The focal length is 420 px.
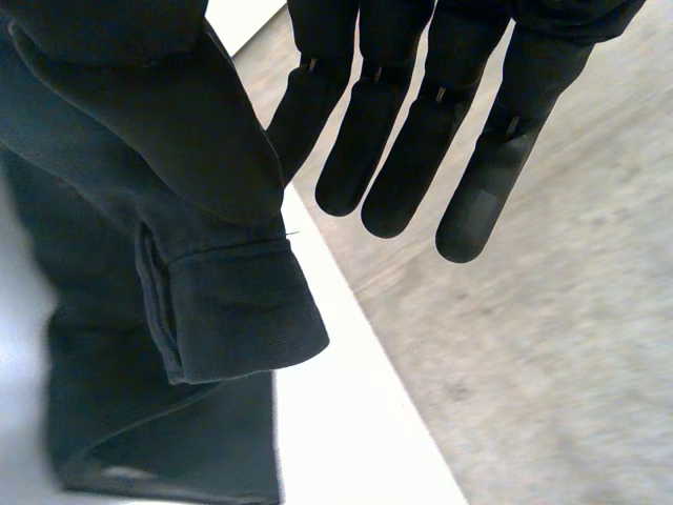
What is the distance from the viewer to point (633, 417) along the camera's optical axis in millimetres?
499

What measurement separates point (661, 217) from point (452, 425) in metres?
0.39

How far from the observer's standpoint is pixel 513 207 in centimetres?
59.5

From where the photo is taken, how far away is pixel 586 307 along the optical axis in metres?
0.54

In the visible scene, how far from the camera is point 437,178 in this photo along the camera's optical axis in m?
0.65

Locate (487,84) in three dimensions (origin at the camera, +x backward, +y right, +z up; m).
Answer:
(-0.634, 0.238, 0.253)

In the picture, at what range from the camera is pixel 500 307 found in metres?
0.58

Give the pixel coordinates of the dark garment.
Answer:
[211, 317]

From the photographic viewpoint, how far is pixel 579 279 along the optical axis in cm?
54.5

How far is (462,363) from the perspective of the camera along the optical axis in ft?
1.96

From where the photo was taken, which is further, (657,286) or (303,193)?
(303,193)

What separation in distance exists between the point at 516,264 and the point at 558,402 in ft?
0.61

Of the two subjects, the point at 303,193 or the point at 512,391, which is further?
the point at 303,193

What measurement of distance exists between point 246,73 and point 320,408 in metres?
0.72

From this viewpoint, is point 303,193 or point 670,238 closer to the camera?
point 670,238

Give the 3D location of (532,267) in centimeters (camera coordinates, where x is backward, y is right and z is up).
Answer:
(-57.3, 27.7, -2.6)

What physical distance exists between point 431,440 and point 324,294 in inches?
10.38

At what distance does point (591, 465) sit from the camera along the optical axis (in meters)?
0.51
